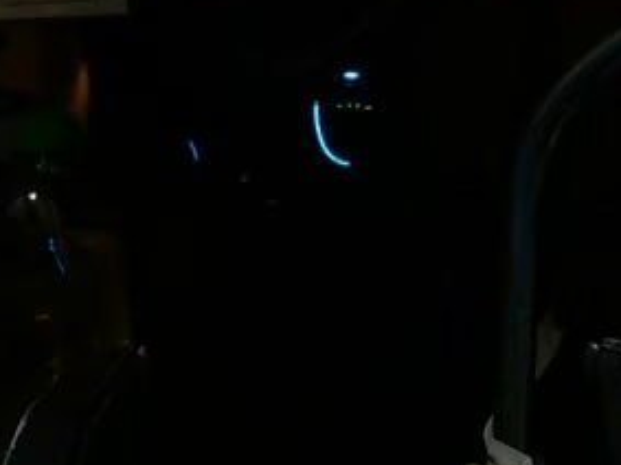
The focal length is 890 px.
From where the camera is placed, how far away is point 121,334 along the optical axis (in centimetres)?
39.5

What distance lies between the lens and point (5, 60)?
1.499 feet

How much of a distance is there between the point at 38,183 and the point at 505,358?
21.6 centimetres

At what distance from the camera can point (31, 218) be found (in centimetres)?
39.2

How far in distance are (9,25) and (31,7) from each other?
0.049ft

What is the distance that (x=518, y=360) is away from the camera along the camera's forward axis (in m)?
0.364

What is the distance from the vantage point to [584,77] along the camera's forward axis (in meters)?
0.344

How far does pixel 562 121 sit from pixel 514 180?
30mm

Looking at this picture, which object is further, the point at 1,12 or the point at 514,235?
the point at 1,12

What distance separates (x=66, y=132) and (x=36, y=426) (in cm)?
32.8

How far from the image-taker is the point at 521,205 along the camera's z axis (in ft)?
1.183

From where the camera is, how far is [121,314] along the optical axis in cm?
39.5

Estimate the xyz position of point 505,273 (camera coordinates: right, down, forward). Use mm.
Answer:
(80, 16, 366)

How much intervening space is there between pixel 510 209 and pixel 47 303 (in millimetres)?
206

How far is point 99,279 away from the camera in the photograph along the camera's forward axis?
0.391 meters

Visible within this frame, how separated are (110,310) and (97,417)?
318 millimetres

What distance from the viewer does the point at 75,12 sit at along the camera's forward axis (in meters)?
0.451

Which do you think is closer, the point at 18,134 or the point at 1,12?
the point at 18,134

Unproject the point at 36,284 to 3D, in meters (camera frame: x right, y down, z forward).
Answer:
(-0.123, 0.023, 0.394)

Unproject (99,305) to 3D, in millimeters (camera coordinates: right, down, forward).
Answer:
(-93, 32, 392)
